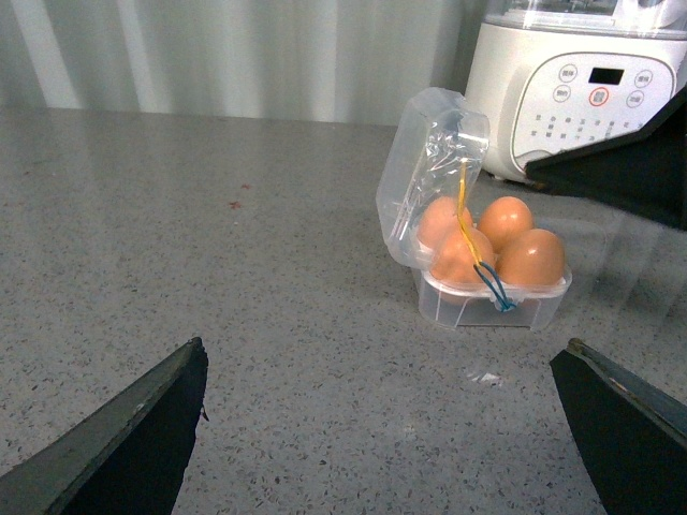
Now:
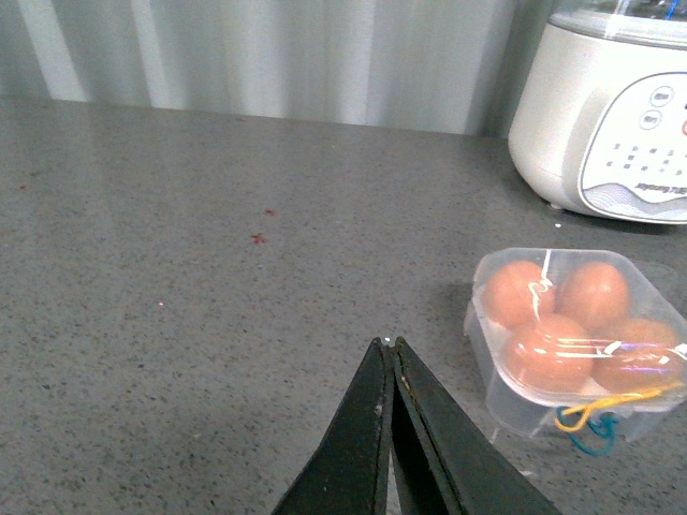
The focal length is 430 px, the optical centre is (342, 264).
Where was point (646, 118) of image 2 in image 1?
[558, 92]
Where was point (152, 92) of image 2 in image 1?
[141, 98]
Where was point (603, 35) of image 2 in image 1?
[522, 26]
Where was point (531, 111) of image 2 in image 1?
[473, 95]
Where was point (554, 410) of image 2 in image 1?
[467, 300]
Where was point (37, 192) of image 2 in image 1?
[39, 176]
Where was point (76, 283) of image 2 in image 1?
[78, 238]
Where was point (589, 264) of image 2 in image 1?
[502, 199]
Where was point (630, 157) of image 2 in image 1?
[550, 126]
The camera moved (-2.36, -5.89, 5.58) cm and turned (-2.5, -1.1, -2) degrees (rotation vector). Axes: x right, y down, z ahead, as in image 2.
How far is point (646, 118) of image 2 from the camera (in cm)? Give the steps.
Same point in image 1: (558, 92)
Lens distortion: small
With the camera's turn undone = (558, 92) rotated by (2.5, 1.1, 2) degrees = (579, 76)
Parallax in x = 579 - 646 = -67 px
Pixels from centre = 579 - 342 = 237 px
Depth = (focal length * move right - pixels from centre * move ahead) / parallax = (430 * (-2.36) - 237 * 5.58) / (-67) = (-1014.8 - 1322.46) / (-67) = -2337.26 / (-67) = 34.9 cm
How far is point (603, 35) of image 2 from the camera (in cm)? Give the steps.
Same point in image 1: (522, 26)
Lens distortion: small
With the camera's turn undone = (522, 26) rotated by (2.5, 1.1, 2) degrees = (545, 6)
Parallax in x = 545 - 603 = -58 px
Pixels from centre = 545 - 342 = 203 px
Depth = (focal length * move right - pixels from centre * move ahead) / parallax = (430 * (-2.36) - 203 * 5.58) / (-58) = (-1014.8 - 1132.74) / (-58) = -2147.54 / (-58) = 37.0 cm
